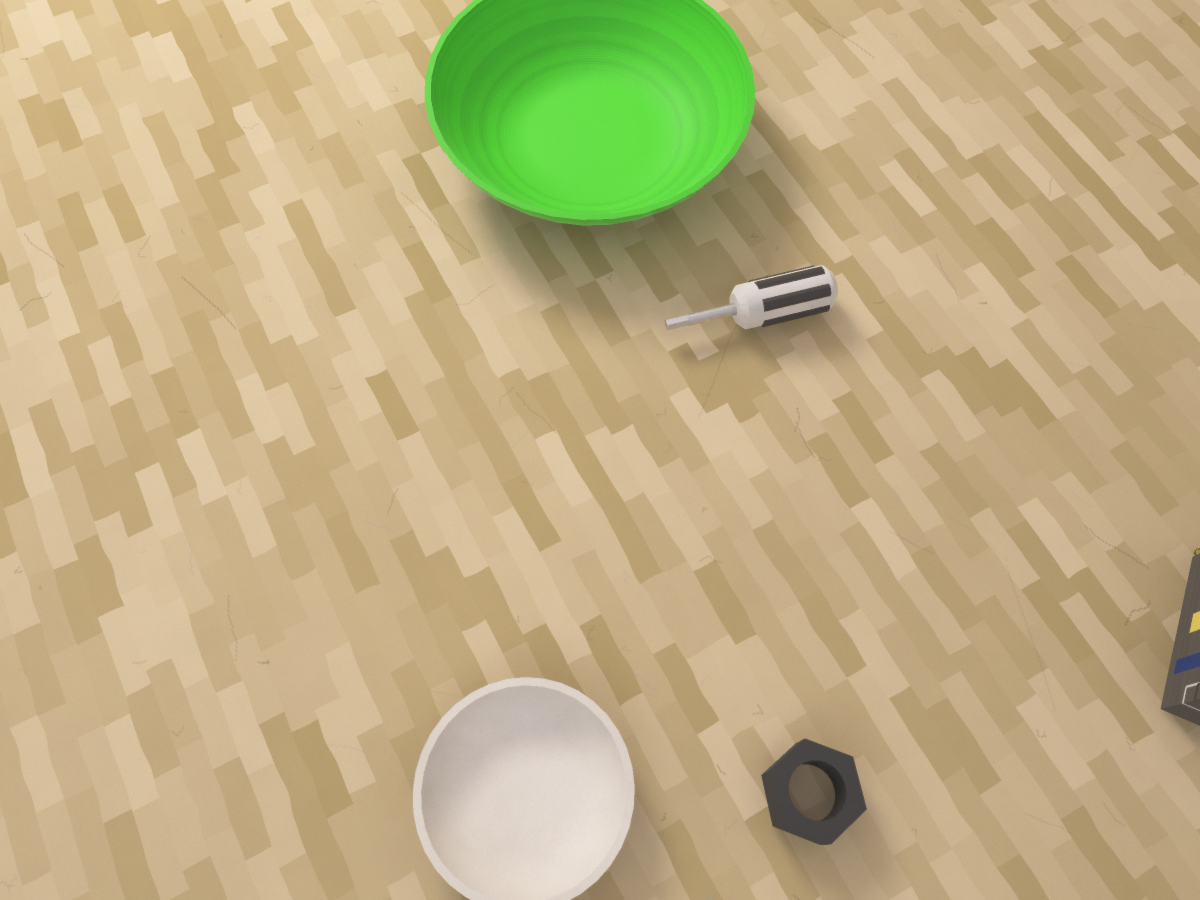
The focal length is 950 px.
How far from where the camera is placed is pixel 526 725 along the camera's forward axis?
0.365 metres

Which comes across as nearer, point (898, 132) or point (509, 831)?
point (509, 831)

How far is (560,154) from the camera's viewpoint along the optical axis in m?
0.474

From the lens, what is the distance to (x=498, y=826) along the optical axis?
0.351 metres

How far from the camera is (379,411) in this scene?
0.421 m

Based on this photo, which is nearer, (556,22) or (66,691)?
(66,691)

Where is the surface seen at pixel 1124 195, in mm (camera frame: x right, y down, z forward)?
(262, -127, 474)

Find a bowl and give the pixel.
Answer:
[589,103]

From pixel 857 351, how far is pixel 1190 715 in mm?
197

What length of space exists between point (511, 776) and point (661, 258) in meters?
0.244

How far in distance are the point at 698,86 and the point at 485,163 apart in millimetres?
116

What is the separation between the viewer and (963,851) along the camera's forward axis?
35.3 centimetres

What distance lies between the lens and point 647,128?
481 millimetres

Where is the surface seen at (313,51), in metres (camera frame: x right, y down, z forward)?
(-0.152, -0.211, 0.503)

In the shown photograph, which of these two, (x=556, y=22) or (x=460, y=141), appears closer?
(x=460, y=141)

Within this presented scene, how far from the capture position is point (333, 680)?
14.75 inches

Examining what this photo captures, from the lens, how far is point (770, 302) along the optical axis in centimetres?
42.2

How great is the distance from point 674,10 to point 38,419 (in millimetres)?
358
